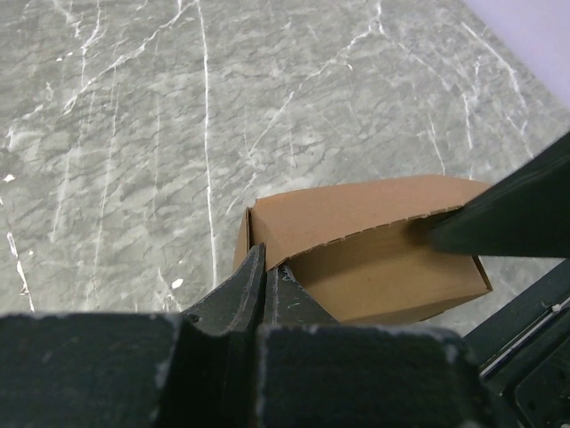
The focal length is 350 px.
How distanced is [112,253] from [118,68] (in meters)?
0.176

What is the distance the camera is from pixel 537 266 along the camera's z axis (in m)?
0.317

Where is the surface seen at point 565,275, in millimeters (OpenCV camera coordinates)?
(263, 55, 322)

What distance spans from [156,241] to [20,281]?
0.278 ft

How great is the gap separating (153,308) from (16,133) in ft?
0.567

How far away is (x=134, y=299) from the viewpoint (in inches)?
9.03

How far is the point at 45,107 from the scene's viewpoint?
27.6 centimetres

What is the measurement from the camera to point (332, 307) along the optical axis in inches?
6.05

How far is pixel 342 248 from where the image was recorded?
16.8 cm

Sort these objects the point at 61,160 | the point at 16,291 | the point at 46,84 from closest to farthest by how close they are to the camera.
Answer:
the point at 16,291 → the point at 61,160 → the point at 46,84

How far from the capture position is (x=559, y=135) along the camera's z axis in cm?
41.1

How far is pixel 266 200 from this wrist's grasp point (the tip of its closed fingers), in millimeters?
33

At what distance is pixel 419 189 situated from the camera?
0.162 m

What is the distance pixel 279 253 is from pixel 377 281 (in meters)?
0.062

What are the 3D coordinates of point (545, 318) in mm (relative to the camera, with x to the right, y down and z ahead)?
(226, 88, 298)

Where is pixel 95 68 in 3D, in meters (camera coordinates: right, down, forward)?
(-0.166, -0.130, 0.304)

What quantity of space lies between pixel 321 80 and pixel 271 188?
14.5 centimetres

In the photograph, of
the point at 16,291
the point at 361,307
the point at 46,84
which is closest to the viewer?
the point at 361,307

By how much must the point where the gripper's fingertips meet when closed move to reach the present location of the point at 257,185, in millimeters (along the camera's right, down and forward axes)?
(-15, -43, 138)

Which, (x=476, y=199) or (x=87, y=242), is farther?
(x=87, y=242)

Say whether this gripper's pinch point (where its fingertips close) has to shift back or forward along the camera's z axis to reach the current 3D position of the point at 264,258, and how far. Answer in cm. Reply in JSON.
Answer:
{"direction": "back", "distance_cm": 1.9}

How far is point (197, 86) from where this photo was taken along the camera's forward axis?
12.57 inches

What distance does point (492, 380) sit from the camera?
0.850 ft

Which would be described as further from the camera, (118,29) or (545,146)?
(545,146)

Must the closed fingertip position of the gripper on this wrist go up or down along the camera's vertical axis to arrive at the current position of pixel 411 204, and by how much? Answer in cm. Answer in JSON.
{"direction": "up", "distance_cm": 2.3}

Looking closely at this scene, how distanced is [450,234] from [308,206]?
0.196 feet

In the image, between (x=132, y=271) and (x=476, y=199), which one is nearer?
(x=476, y=199)
